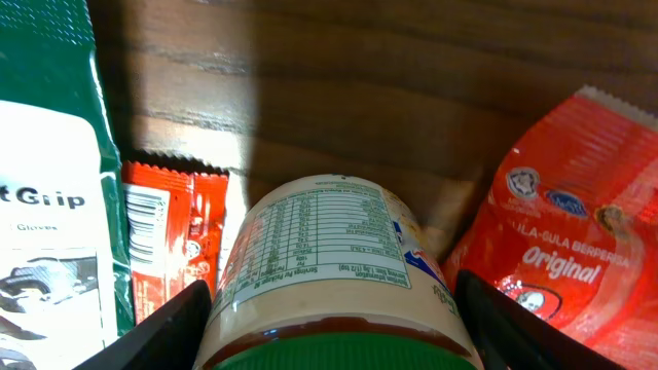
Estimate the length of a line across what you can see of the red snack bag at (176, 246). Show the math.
True span ~ 2.9 cm
Endpoints: (130, 242), (218, 250)
Span in pixels = sqrt((218 - 130)**2 + (250 - 242)**2) = 88 px
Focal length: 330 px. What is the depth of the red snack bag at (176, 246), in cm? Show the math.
Distance = focal length * true span / span in pixels = 330 * 2.9 / 88 = 10.9 cm
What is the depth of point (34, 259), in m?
0.107
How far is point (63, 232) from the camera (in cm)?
10.5
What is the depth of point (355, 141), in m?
0.108
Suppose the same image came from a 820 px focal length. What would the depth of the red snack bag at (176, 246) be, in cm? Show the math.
Distance = focal length * true span / span in pixels = 820 * 2.9 / 88 = 27.0 cm
